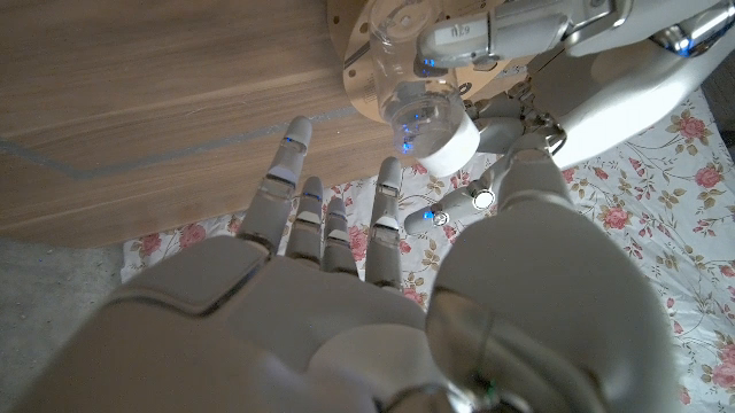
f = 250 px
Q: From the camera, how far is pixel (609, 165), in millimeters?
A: 702 mm
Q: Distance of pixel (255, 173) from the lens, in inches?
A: 18.6 in
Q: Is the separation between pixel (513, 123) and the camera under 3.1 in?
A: No
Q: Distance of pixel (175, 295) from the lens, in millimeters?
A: 55 mm
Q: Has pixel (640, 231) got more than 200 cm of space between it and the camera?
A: No
